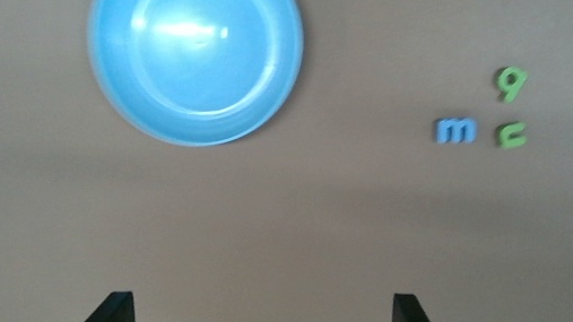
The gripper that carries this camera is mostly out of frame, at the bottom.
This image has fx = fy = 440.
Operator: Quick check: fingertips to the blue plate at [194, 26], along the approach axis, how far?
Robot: 27.7 centimetres
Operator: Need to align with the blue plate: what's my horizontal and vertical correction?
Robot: 8.3 centimetres to the left and 16.2 centimetres up
